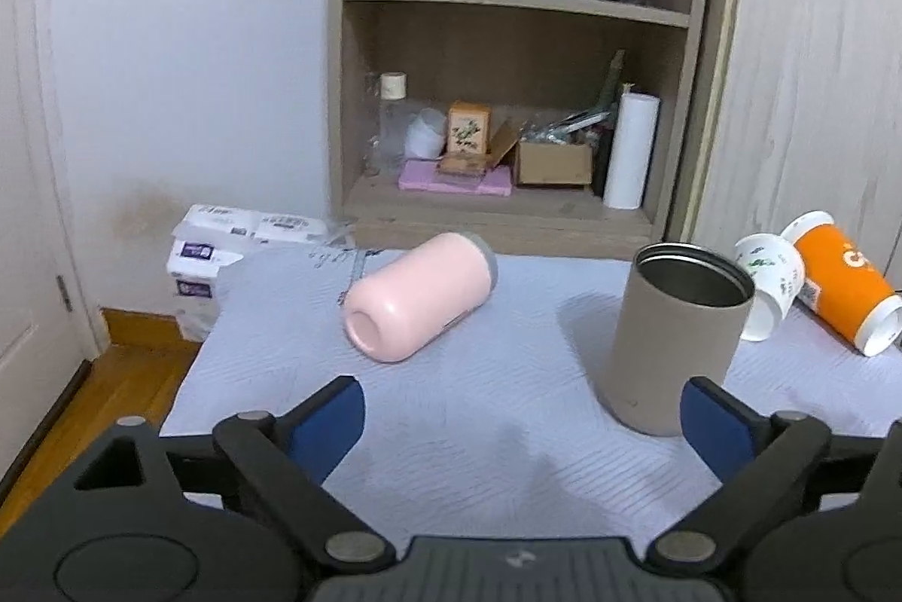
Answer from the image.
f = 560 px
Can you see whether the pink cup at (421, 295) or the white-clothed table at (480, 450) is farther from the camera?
the pink cup
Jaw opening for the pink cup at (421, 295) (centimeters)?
6.0 cm
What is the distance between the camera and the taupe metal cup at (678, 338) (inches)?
11.7 in
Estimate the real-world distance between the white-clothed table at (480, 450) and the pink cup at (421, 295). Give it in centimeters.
11.1 cm
